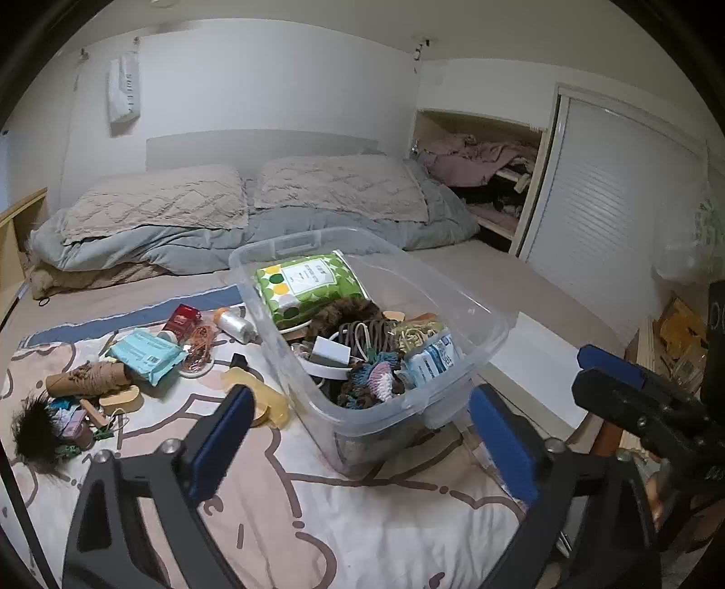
- Is the bed blanket @ (x=281, y=507) further away from the camera than the bin @ (x=458, y=312)?
- No
- What's the camera's distance to pixel (x=263, y=457)? Tell me briefly.
- Roughly 13.0 inches.
- Pixel (x=302, y=439) or pixel (x=147, y=275), farther from camera? Tell me briefly.
- pixel (x=147, y=275)
- Kindly provide the distance between the bed blanket @ (x=281, y=507) and the bin @ (x=458, y=312). Tell me briefly.
- Approximately 13.9 inches.
- Distance from pixel (x=388, y=79) to pixel (x=398, y=153)? Tell me briefly.
- Approximately 18.0 inches.
- checking depth order, pixel (x=563, y=221) or pixel (x=495, y=370) nearer the camera? Tell me briefly.
- It looks like pixel (x=495, y=370) is nearer.
- Is pixel (x=388, y=79) nearer the camera than pixel (x=398, y=153) is?
- Yes
- need distance pixel (x=563, y=221) to pixel (x=495, y=370)
Tell me briefly.
- Roughly 31.4 inches.
